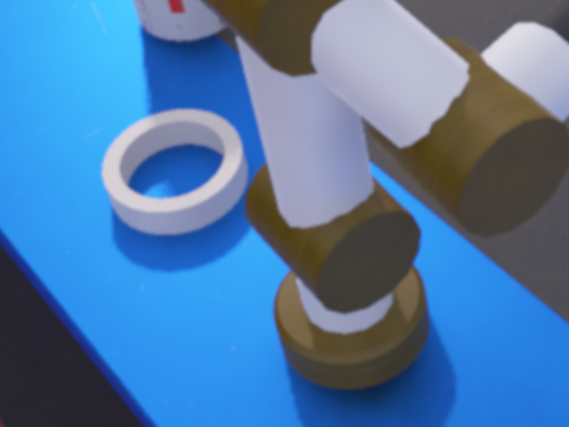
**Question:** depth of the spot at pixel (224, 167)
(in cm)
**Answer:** The camera sees the spot at pixel (224, 167) at a depth of 112.6 centimetres.

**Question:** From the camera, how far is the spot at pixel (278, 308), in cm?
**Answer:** In this image, the depth of the spot at pixel (278, 308) is roughly 101.9 centimetres.

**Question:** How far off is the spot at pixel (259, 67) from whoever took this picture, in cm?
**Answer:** The camera is separated from the spot at pixel (259, 67) by 83.7 centimetres.

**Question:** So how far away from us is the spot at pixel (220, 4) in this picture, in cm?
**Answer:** The camera depth at the spot at pixel (220, 4) is 80.5 centimetres.

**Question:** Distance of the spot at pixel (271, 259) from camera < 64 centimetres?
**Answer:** no

